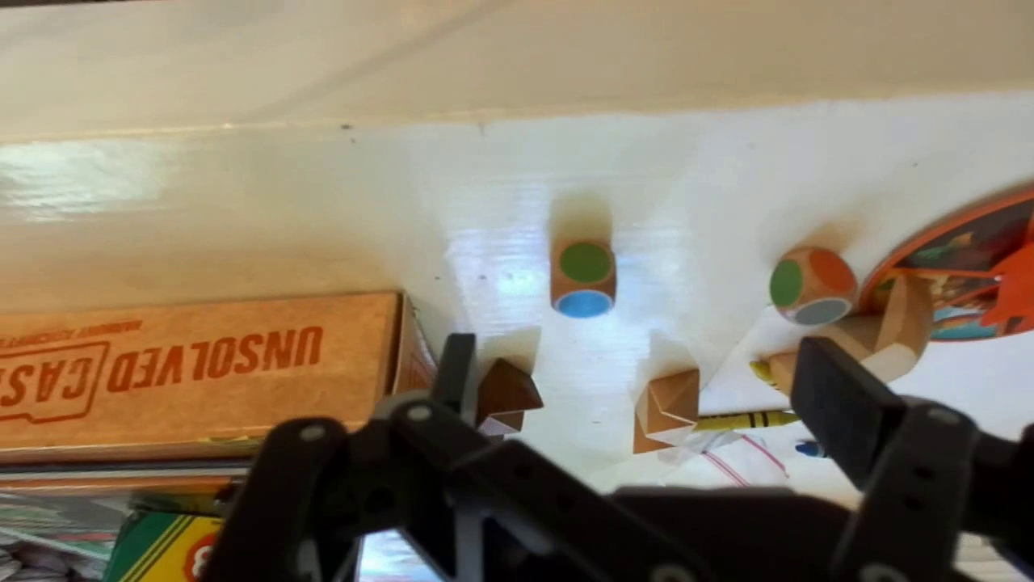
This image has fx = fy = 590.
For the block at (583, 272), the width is 2.0 centimeters.
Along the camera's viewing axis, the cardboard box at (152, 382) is 20.1 centimeters out.
